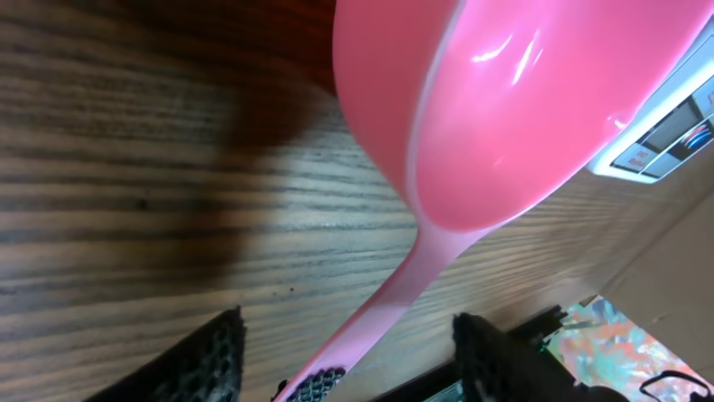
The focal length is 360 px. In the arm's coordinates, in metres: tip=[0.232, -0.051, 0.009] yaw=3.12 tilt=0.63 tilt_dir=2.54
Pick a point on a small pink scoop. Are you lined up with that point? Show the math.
Small pink scoop: at (492, 88)
Spot straight below the gripper: (354, 330)
Error right in the picture ≈ 0.049 m
Error up in the picture ≈ 0.049 m
Picture right, in the arm's axes = (cos(yaw), sin(yaw)) = (cos(3.12), sin(3.12)) = (-1.000, 0.022)
Picture up, in the arm's axes = (-sin(yaw), cos(yaw)) = (-0.022, -1.000)
Move = error right · picture right + error up · picture up = 0.049 · (-1.000, 0.022) + 0.049 · (-0.022, -1.000) = (-0.050, -0.048) m
Target = tip + move = (0.232, -0.051) + (-0.050, -0.048) = (0.182, -0.099) m
Length of the move = √((-0.050)² + (-0.048)²) = 0.069 m
Lined up (within 0.02 m)? 0.069 ≥ 0.02, so no
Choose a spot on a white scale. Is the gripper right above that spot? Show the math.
White scale: at (667, 134)
Spot straight below the gripper: (354, 330)
Error right in the picture ≈ 0.184 m
Error up in the picture ≈ -0.007 m (measured in the arm's xy plane; from this camera angle, the point appears above the landing spot)
Picture right, in the arm's axes = (cos(yaw), sin(yaw)) = (cos(3.12), sin(3.12)) = (-1.000, 0.022)
Picture up, in the arm's axes = (-sin(yaw), cos(yaw)) = (-0.022, -1.000)
Move = error right · picture right + error up · picture up = 0.184 · (-1.000, 0.022) + (-0.007) · (-0.022, -1.000) = (-0.184, 0.011) m
Target = tip + move = (0.232, -0.051) + (-0.184, 0.011) = (0.048, -0.040) m
Length of the move = √((-0.184)² + 0.011²) = 0.184 m
Lined up (within 0.02 m)? 0.184 ≥ 0.02, so no
